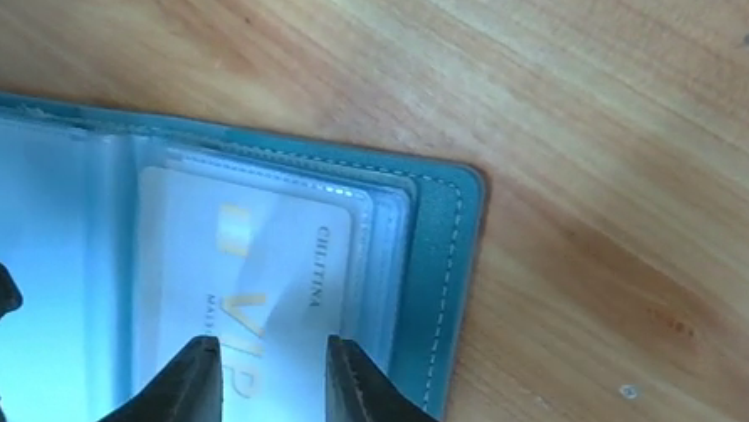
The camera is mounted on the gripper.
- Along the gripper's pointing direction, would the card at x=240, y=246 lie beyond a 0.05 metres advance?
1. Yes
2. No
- 2.
